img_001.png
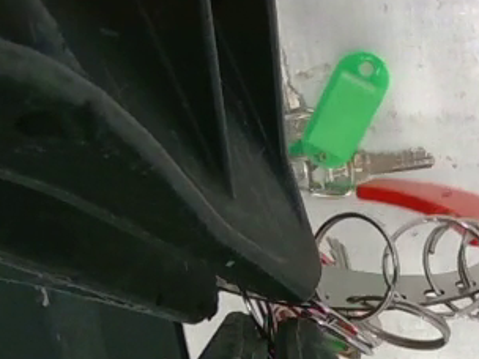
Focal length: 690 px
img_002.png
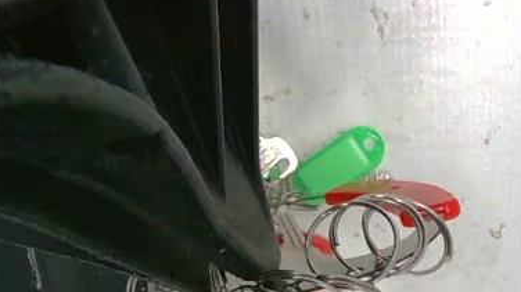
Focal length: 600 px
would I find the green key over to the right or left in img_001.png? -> right
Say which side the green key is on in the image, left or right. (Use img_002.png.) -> right
